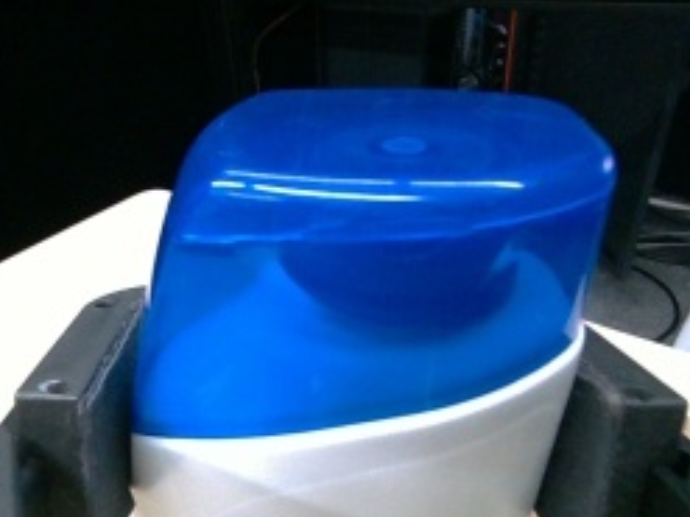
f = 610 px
The distance from the camera to the spot at x=409, y=68 is 52.0 in.
In camera coordinates, the spot at x=669, y=294 has a depth of 63.1 in.
Between the spot at x=216, y=317 and the spot at x=152, y=12, the nearer to the camera turns out to be the spot at x=216, y=317.
Along the camera's viewing axis, the spot at x=46, y=275 is 20.7 in out.
The z-distance from the camera to the spot at x=213, y=459 is 2.7 in.
The camera sees the spot at x=9, y=278 at a depth of 20.7 in.
The actual distance between the spot at x=152, y=12 and the spot at x=669, y=294 is close to 53.5 in.
